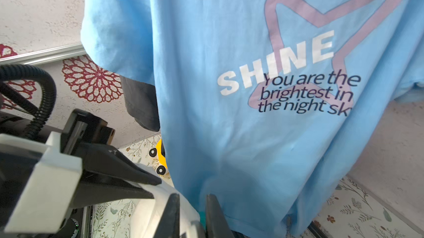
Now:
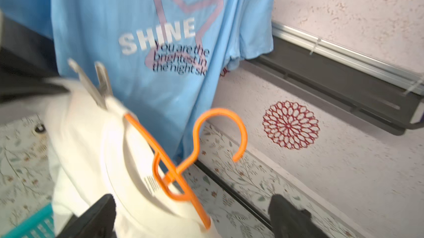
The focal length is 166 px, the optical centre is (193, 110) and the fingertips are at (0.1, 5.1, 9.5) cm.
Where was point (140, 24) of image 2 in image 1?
[245, 57]
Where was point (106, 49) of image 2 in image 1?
[203, 93]
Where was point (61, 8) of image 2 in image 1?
[161, 60]
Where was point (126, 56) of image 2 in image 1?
[226, 97]
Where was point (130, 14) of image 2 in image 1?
[232, 48]
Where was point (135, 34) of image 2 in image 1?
[238, 70]
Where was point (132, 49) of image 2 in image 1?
[233, 88]
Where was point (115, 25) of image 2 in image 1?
[214, 64]
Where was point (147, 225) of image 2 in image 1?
out of view
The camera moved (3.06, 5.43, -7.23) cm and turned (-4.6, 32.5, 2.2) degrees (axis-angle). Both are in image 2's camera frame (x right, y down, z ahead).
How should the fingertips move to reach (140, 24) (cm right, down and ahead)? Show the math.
Match in image 1: (245, 57)
Lens distortion: small, but non-square pixels can throw off triangulation
Estimated depth ≈ 27.1 cm
Right of the camera ≈ -8.7 cm
Down from the camera ≈ -13.2 cm
From the fingertips = (right, down, depth) - fingertips = (-8.7, -13.2, 27.1) - (0.1, 5.1, 9.5) = (-8.8, -18.3, 17.6) cm
Between the fingers? no
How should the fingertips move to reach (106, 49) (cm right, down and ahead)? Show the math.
Match in image 1: (203, 93)
Lens distortion: small, but non-square pixels can throw off triangulation
Estimated depth ≈ 27.2 cm
Right of the camera ≈ -14.3 cm
Down from the camera ≈ -9.3 cm
From the fingertips = (right, down, depth) - fingertips = (-14.3, -9.3, 27.2) - (0.1, 5.1, 9.5) = (-14.4, -14.4, 17.7) cm
Between the fingers? no
